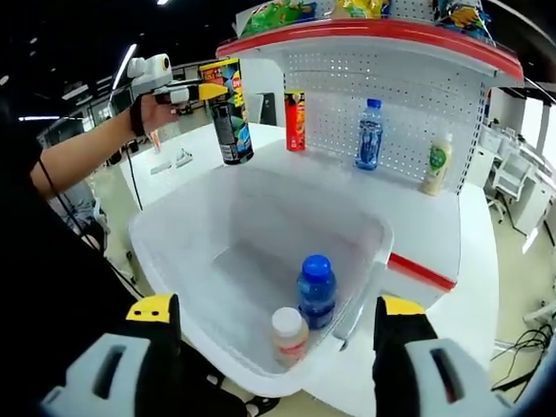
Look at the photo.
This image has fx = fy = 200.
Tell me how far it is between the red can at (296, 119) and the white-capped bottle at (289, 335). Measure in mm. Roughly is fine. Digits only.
595

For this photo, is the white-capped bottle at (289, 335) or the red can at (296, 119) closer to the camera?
white-capped bottle

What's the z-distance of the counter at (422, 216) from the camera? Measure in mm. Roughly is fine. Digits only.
376

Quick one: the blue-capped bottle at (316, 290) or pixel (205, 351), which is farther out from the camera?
blue-capped bottle at (316, 290)

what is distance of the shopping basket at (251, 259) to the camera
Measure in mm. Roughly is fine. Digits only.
529

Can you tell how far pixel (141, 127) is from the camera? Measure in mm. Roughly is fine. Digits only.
297

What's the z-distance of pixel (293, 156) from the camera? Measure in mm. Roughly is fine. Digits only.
644

